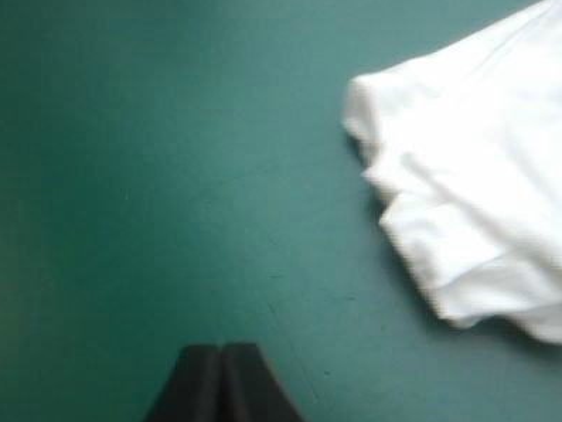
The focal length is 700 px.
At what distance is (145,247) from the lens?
0.444 meters

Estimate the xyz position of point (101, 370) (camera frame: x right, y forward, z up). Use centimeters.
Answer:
(-11.0, 42.1, -9.8)

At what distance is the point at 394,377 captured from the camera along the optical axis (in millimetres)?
403

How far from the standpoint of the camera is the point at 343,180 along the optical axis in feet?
1.460

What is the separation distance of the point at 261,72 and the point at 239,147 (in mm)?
57

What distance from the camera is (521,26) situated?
455mm

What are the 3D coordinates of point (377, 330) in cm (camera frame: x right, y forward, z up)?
(5.5, 41.2, -6.9)

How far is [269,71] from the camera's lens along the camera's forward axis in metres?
0.476

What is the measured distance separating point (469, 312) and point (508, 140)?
0.108 meters

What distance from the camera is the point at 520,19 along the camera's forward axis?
458 millimetres

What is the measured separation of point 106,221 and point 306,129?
0.473 ft

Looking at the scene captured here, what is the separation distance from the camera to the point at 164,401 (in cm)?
9.4

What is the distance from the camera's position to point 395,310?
415 mm

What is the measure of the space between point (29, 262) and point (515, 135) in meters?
0.314

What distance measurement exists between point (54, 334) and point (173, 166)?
0.133 meters

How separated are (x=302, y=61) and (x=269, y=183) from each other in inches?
3.55

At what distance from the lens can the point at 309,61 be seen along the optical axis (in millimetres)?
476

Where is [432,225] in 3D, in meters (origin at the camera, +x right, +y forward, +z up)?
(0.085, 0.408, -0.008)
